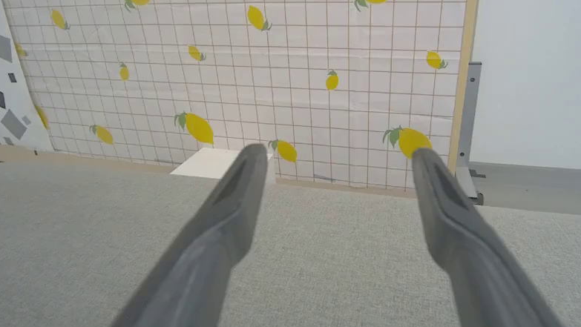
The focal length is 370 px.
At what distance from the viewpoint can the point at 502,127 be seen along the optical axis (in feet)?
3.099

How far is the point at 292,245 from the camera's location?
0.342 meters

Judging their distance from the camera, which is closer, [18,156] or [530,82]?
[530,82]

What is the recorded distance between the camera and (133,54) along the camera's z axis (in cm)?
101.3

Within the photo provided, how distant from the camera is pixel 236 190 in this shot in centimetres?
9.2

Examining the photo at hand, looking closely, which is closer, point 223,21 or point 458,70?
point 458,70

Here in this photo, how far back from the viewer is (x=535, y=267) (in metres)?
0.293

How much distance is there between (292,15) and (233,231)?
2.690 ft

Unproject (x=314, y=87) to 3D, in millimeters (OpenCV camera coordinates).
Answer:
(58, -188, 887)

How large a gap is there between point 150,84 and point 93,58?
18.8 cm

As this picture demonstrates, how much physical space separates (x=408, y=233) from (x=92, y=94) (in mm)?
1090

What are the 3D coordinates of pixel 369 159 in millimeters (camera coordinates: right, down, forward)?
(203, -11, 927)

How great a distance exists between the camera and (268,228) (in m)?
0.371

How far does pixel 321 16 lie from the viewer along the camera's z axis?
2.627ft

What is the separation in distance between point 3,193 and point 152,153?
27.15 inches

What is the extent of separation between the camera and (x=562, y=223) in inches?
13.79

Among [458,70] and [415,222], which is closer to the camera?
[415,222]

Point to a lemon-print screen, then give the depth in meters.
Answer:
(237, 64), 0.927 meters
